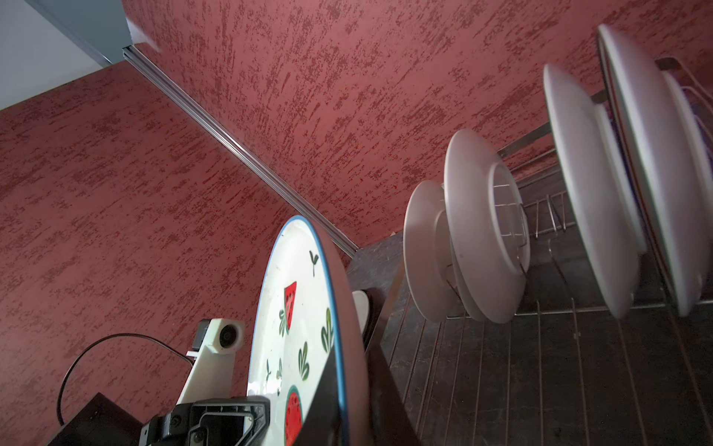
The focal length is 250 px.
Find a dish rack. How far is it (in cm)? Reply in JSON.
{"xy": [568, 375], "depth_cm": 23.3}
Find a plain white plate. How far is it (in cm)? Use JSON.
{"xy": [583, 135], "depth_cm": 16.0}
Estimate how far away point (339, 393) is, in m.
0.068
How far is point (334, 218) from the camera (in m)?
0.908
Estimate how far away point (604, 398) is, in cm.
20.6
